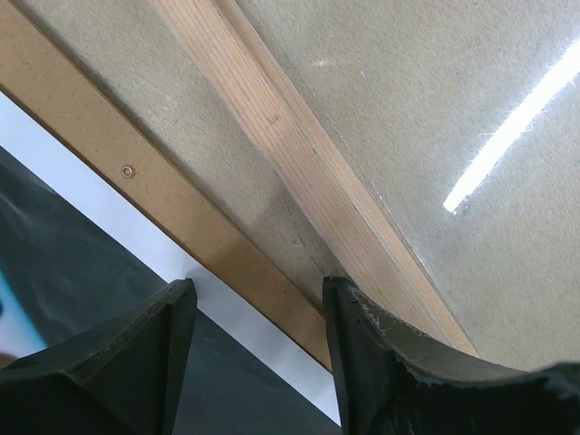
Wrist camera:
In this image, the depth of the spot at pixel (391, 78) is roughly 13 cm.
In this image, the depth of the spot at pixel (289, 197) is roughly 14 cm.
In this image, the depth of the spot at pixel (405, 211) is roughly 14 cm.
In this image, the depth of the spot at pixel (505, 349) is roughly 15 cm.
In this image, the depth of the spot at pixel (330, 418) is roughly 16 cm.
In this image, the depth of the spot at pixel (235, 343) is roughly 16 cm.
